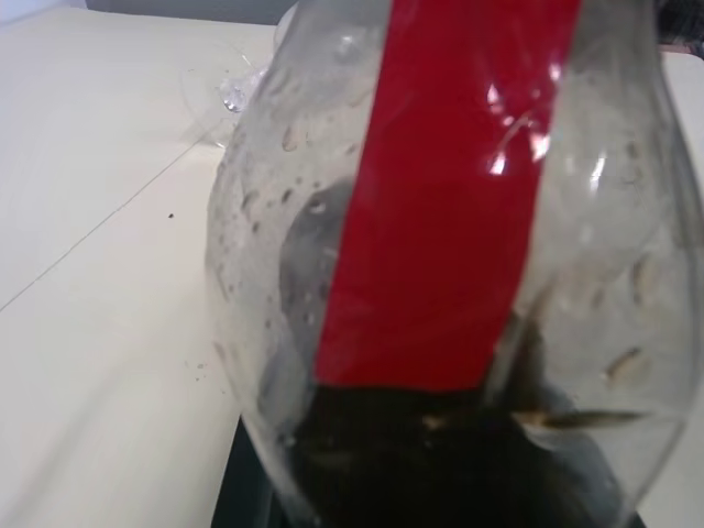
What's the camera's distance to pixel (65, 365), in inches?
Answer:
approximately 6.3 in
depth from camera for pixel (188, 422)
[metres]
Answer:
approximately 0.143 m
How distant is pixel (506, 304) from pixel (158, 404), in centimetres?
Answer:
approximately 12.7 cm
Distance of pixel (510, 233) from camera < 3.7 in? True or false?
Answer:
true
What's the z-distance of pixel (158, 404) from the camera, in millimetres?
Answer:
approximately 148 mm
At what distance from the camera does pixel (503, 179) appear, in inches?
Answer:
approximately 2.6 in
